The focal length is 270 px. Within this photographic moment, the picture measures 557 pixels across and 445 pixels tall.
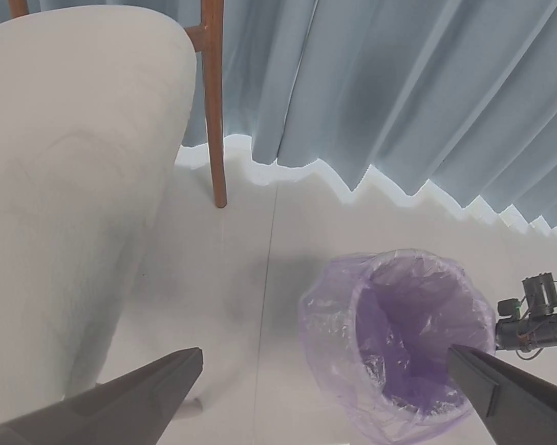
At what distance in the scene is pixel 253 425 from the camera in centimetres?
39.5

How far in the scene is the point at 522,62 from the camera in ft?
1.298

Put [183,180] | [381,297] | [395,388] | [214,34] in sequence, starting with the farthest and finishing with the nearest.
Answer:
[183,180] → [381,297] → [214,34] → [395,388]

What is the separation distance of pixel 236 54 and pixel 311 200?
0.385 meters

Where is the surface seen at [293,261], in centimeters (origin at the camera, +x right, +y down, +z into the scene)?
(3.1, 8.5, 58.0)

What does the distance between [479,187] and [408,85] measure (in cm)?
44.8

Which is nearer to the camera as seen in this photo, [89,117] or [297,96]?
[89,117]

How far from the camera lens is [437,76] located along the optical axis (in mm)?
480

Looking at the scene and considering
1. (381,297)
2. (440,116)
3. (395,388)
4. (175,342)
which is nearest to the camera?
(395,388)

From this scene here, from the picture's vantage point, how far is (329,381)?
23.5 cm

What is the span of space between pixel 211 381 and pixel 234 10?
2.190 feet

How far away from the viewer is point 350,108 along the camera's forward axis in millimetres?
572

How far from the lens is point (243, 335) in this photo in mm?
481

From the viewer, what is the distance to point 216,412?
401 mm

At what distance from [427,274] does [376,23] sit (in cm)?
47.9

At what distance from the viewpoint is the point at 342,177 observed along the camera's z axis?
69.1 centimetres

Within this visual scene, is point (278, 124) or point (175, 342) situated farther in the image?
point (278, 124)

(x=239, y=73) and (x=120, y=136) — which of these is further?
(x=239, y=73)

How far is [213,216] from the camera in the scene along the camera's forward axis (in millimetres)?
607

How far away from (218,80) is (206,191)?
1.096 feet

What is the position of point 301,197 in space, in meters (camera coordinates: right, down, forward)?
(0.059, -0.065, 0.679)

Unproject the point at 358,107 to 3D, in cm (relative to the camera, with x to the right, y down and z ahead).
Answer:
(17.7, -26.4, 55.5)

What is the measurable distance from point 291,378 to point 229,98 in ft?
2.002
